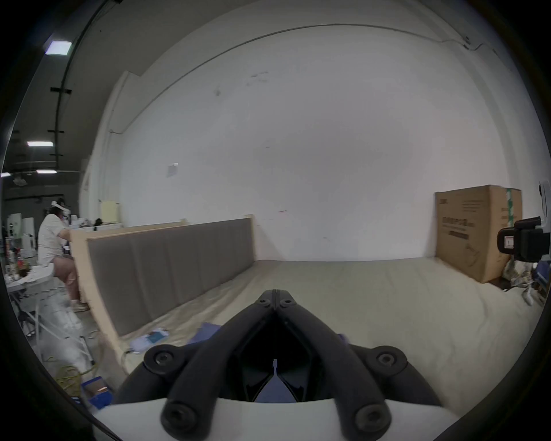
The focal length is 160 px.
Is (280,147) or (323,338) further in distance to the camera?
(280,147)

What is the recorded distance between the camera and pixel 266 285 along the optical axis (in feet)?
2.724

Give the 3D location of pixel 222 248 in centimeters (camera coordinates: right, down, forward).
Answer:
(-31.8, 16.5, 93.2)

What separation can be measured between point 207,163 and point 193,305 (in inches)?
54.51

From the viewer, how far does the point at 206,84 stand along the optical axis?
1498 millimetres

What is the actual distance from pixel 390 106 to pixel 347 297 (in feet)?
4.791

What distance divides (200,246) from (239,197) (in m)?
0.740

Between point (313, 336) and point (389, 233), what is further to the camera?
point (389, 233)

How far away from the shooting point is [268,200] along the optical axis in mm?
1325

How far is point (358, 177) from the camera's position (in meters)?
1.069

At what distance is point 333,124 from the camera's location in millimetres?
1089

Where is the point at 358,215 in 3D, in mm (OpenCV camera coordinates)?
(605, -42, 1094)

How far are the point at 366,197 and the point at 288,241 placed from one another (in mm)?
690

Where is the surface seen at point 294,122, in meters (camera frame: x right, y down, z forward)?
(0.158, -0.823, 1.191)

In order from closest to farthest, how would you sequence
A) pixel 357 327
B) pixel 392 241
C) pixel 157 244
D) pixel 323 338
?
pixel 323 338, pixel 357 327, pixel 157 244, pixel 392 241

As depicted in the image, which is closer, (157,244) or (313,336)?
(313,336)

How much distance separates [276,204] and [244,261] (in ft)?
1.692

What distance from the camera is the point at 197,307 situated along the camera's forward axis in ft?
1.968

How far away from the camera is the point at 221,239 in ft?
3.064

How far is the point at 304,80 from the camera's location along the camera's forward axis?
1118 millimetres

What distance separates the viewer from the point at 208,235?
2.731 feet

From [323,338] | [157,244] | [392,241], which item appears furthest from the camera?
[392,241]

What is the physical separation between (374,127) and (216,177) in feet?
4.831
